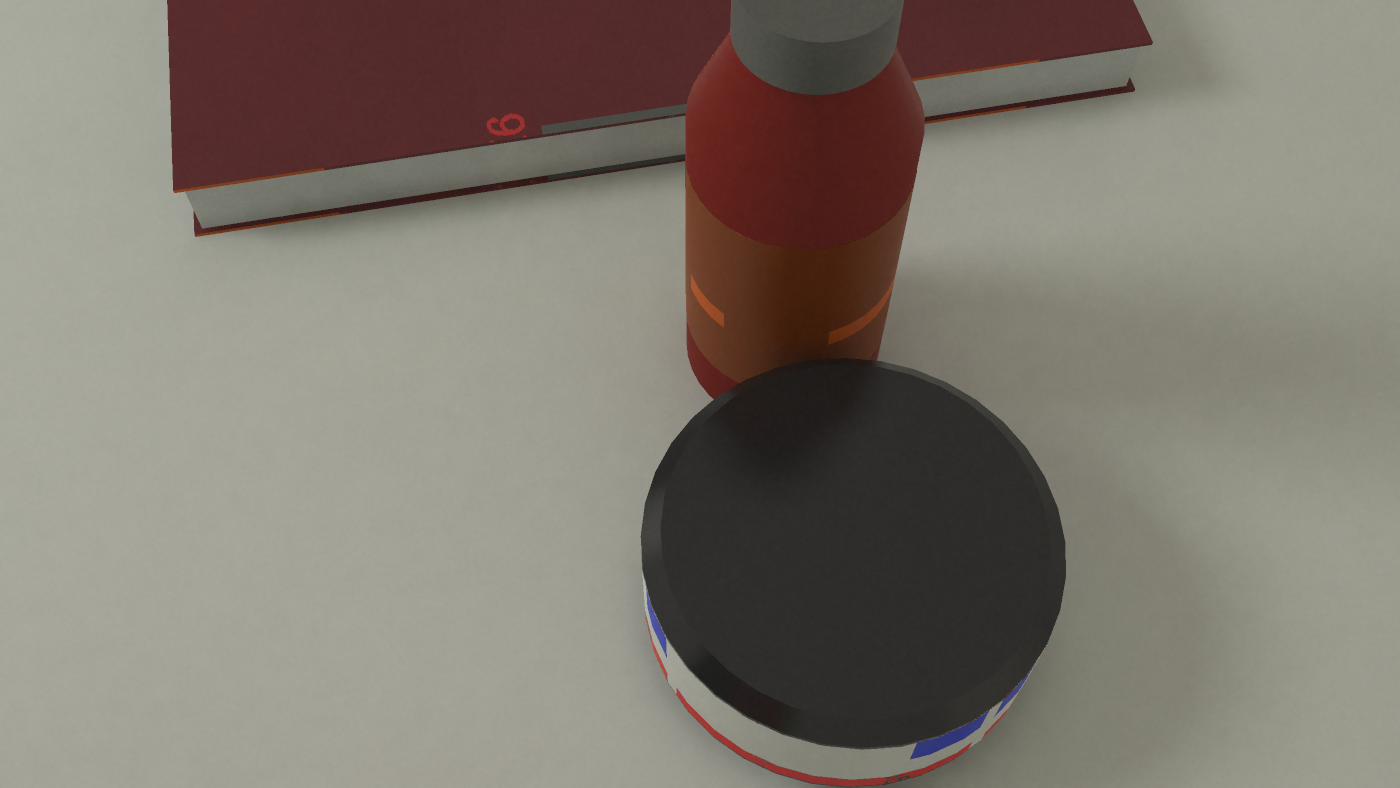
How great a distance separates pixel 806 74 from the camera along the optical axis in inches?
10.09

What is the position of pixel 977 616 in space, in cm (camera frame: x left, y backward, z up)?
(-5.3, -28.7, -4.3)

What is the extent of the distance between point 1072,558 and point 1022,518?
0.04 meters

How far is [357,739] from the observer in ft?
1.01

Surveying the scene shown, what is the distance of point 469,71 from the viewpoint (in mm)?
377

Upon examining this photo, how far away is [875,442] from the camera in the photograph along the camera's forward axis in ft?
1.00

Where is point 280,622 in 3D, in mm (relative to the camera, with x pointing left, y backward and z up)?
(91, -322, -49)

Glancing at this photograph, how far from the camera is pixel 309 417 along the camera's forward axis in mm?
348

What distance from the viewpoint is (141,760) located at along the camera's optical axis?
1.007 ft

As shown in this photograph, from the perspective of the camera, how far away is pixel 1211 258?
37.2 centimetres

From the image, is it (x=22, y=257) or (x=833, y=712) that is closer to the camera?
(x=833, y=712)

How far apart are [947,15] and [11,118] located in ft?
0.81

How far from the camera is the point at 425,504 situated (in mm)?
337

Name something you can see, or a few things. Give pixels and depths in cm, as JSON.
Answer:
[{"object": "can", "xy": [849, 570], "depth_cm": 29.1}]

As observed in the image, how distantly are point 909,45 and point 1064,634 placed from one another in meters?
0.15

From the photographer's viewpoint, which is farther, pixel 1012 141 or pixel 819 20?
pixel 1012 141

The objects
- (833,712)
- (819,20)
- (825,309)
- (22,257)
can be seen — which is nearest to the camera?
(819,20)

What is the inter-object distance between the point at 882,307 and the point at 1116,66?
0.12m
